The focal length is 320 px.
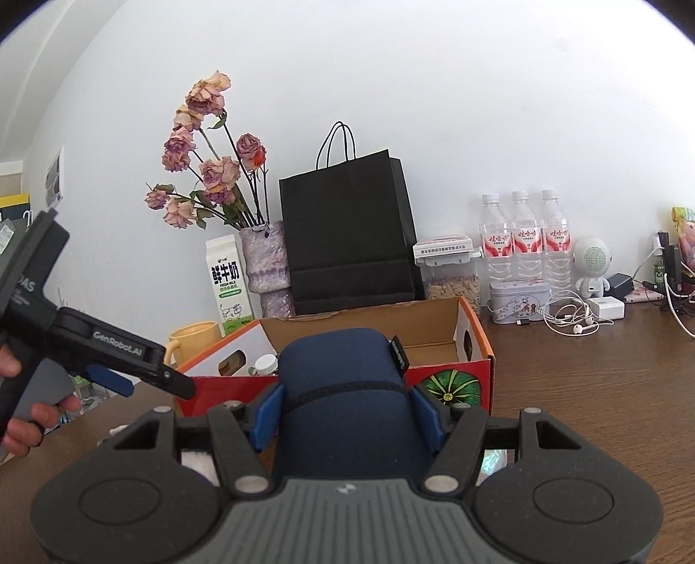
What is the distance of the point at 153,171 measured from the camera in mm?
911

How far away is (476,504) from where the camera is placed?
0.157 feet

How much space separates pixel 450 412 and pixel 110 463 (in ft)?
0.317

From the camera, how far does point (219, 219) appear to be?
84.6 cm

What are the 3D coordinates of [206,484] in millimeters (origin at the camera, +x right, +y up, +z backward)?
(-27, -33, -52)

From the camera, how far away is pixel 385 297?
1.985ft

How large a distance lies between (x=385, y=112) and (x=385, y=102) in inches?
1.00

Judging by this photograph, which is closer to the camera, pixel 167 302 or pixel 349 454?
pixel 349 454

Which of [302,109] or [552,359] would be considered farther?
[302,109]

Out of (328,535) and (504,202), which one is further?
(504,202)

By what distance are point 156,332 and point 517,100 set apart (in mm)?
1366

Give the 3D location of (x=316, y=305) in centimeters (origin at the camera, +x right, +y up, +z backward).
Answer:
(-6.6, 1.6, -67.0)

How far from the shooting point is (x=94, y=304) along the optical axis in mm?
1309

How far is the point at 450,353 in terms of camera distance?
0.433m

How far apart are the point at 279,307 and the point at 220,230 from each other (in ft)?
1.103

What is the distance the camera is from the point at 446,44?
0.506m

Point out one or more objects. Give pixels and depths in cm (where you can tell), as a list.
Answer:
- blue case (348, 391): 11.4 cm
- box (474, 343)

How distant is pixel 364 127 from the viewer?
635 millimetres
